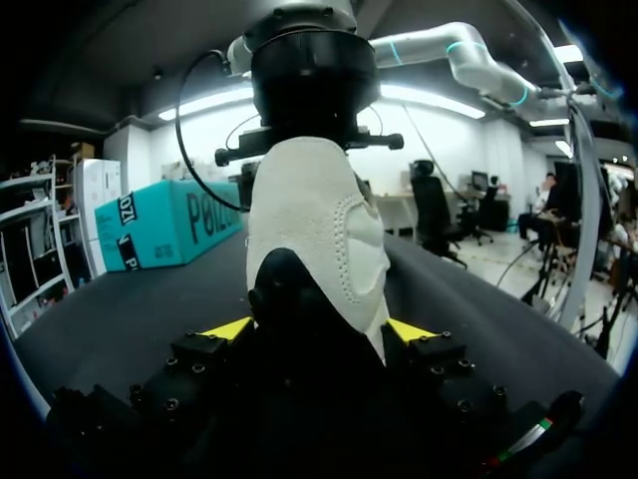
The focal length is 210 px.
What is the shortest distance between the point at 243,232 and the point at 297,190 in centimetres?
58.0

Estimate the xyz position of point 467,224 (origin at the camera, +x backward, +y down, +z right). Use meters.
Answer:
(-1.911, -0.229, 1.627)

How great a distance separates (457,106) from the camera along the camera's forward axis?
8.738 ft

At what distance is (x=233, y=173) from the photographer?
273.3cm

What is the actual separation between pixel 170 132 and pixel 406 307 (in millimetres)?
4201

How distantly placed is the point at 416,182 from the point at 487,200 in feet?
6.431

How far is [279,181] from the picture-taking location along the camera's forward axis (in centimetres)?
8.6

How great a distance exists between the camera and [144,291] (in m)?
0.218

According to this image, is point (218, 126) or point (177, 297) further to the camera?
point (218, 126)

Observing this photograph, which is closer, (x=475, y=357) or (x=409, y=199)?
(x=475, y=357)

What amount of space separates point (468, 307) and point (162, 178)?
408.9 centimetres

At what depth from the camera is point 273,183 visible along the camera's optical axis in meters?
0.086

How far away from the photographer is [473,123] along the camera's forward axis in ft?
10.177

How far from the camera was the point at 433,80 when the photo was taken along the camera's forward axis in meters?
2.330

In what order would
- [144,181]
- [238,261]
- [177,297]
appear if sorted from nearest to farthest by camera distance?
[177,297] < [238,261] < [144,181]

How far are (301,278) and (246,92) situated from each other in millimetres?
3256

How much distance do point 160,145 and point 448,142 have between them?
5.347 meters

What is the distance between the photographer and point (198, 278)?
26.2cm

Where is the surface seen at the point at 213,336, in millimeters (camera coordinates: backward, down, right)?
(-73, 38, -43)

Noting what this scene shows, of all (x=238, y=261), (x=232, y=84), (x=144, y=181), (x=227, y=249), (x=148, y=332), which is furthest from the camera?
(x=144, y=181)

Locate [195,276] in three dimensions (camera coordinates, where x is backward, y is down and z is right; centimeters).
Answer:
(-26.9, 4.7, -18.2)

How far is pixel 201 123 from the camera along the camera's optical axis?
2673 millimetres
